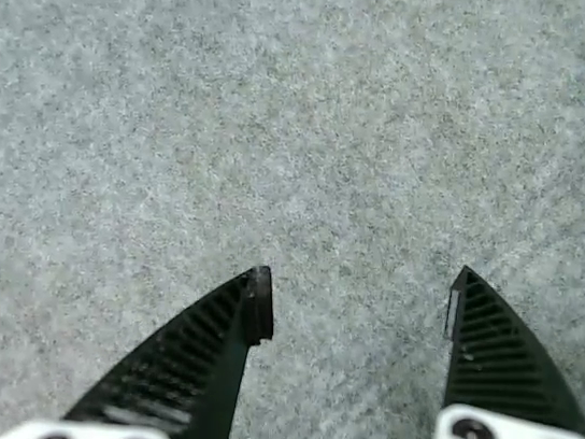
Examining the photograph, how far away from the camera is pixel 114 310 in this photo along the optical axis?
0.636 feet

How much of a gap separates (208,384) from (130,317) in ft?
0.363

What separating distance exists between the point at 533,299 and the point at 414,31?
0.349ft

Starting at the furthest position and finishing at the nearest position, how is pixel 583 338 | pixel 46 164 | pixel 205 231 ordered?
pixel 46 164 > pixel 205 231 > pixel 583 338

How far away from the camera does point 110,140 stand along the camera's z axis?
21.2cm

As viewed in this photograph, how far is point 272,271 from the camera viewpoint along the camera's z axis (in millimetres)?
179

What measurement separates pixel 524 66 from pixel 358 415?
0.135 metres

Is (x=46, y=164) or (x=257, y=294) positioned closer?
(x=257, y=294)

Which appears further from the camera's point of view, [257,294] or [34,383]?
[34,383]

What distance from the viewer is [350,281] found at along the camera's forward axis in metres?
0.173

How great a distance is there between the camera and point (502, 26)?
0.588 feet

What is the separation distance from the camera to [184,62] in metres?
0.213

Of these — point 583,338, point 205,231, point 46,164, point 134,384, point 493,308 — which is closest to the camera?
point 134,384

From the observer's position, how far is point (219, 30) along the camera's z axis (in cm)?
21.3

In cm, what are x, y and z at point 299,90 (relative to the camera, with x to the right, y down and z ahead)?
(0.3, -5.1, 19.4)

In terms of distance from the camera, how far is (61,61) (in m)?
0.227

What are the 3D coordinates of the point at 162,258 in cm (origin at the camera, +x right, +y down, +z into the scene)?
(-5.1, 1.5, 19.3)

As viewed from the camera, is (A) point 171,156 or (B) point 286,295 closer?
(B) point 286,295

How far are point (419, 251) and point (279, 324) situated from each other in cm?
5.6

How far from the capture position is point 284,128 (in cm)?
19.1

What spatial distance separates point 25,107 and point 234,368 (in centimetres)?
18.0

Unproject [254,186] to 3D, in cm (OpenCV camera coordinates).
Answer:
(-1.5, -1.3, 18.8)

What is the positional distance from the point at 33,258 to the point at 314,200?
4.80 inches
